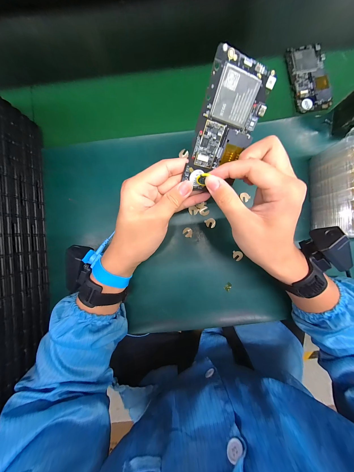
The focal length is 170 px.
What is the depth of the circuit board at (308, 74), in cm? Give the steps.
Endpoints: (303, 46), (315, 111)
Real size ≈ 12.6 cm
Size in pixels = √((315 - 303)² + (111 - 46)²) = 66 px
Depth = focal length · real size / size in pixels = 170 · 12.6 / 66 = 32.5 cm
